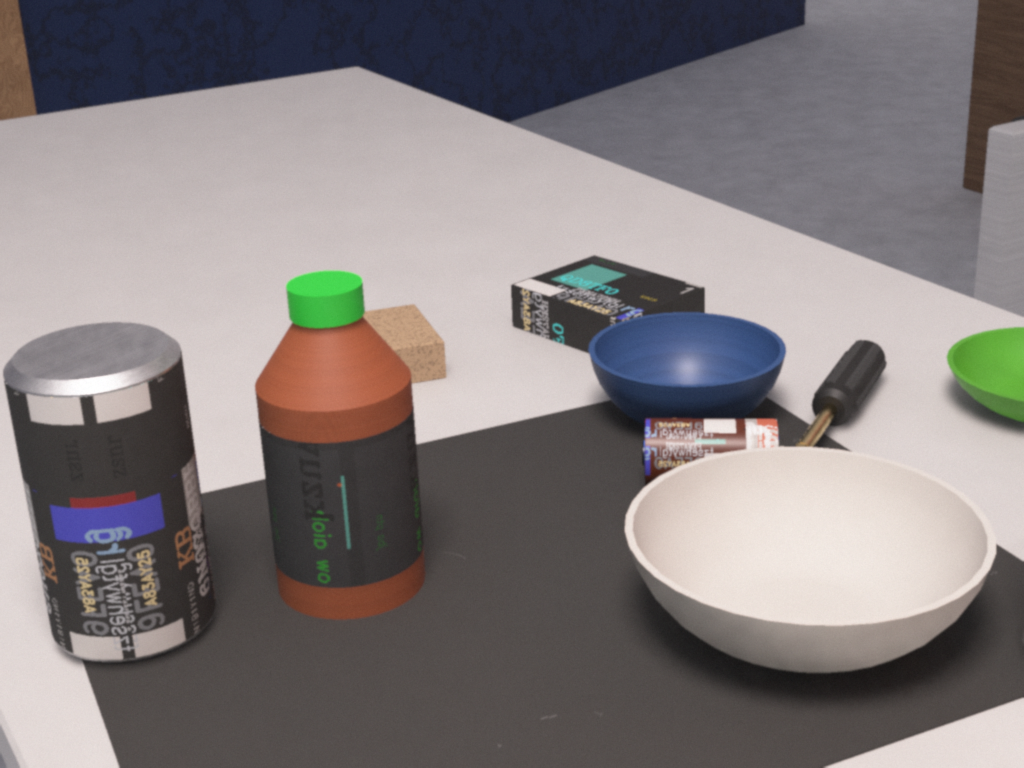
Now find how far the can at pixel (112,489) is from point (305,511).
3 inches
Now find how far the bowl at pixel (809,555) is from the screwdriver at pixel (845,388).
6 inches
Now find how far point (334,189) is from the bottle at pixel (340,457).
26 inches
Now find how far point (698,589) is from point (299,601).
6 inches
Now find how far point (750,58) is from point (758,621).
183 inches
